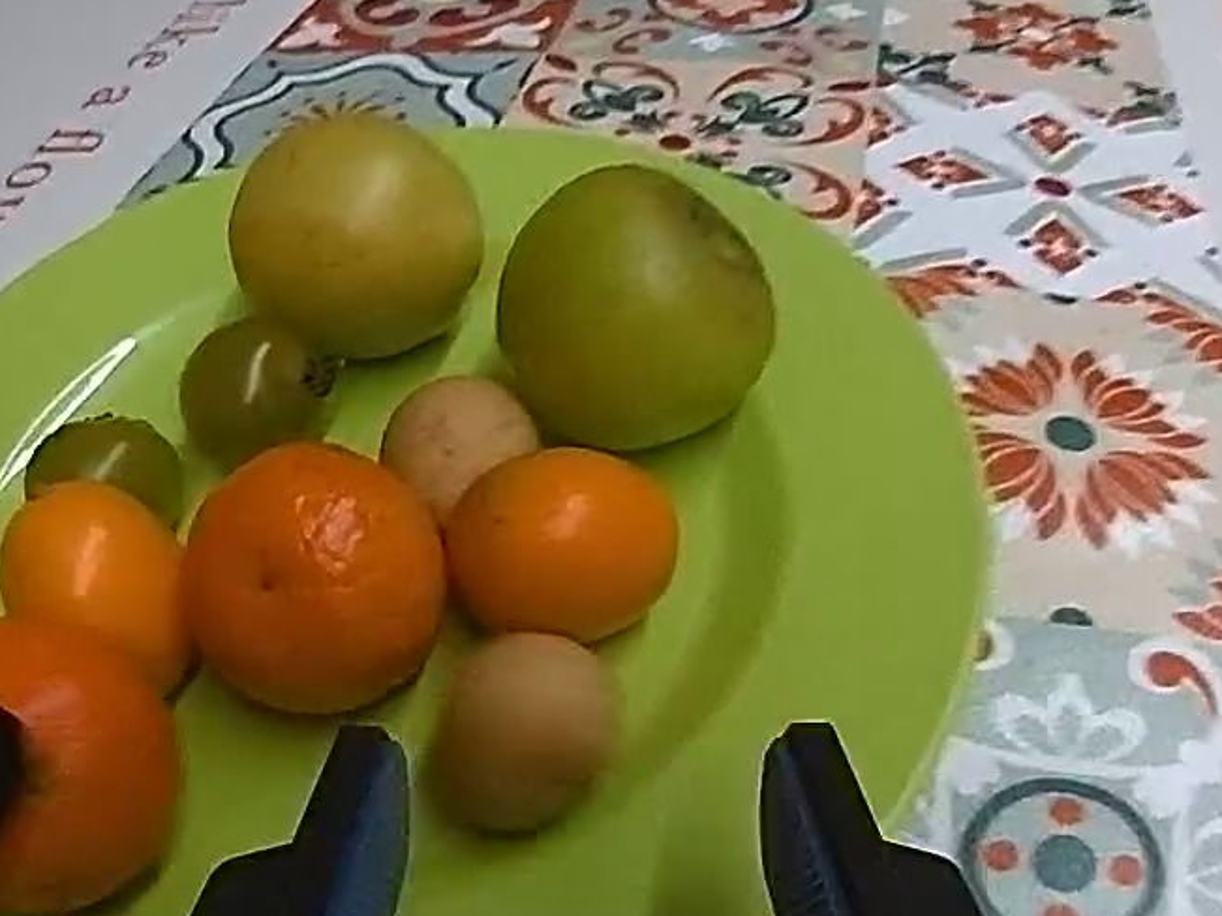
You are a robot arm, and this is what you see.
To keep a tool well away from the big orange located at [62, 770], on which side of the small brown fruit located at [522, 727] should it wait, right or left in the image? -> Right.
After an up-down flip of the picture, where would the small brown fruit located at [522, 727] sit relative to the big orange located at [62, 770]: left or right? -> Right.
